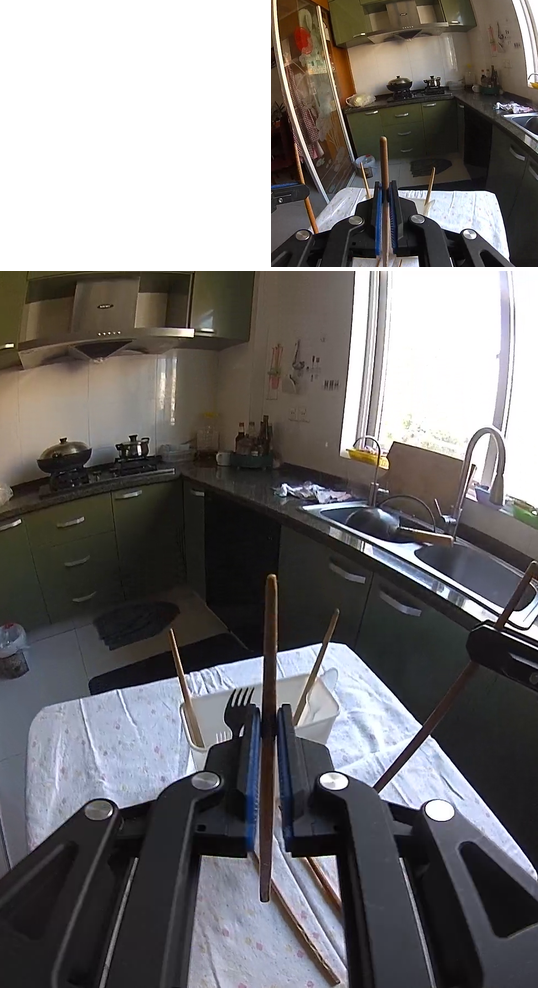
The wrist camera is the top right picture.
(1) Which of the spot at pixel (317, 170) and the spot at pixel (480, 94) is the camera farther from?
Solution: The spot at pixel (480, 94).
(2) Which of the spot at pixel (352, 149) and the spot at pixel (297, 112) is the camera farther from?
Solution: The spot at pixel (352, 149).
(3) Which of the spot at pixel (515, 125) and the spot at pixel (293, 225) is the camera farther from?
Solution: The spot at pixel (293, 225).
(4) What's the camera depth reading for the spot at pixel (309, 104) (feet)?
Solution: 4.0 feet.
